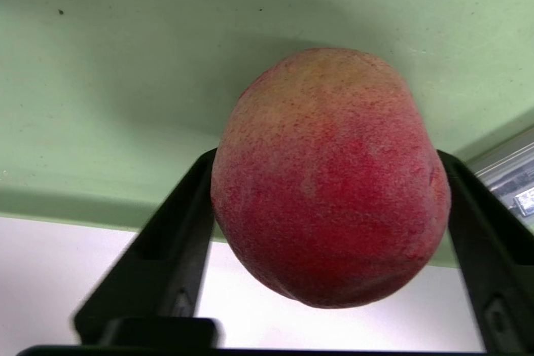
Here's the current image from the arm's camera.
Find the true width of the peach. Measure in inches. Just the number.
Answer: 2.3
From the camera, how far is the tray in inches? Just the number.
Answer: 4.9
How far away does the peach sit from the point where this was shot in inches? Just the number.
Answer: 2.9
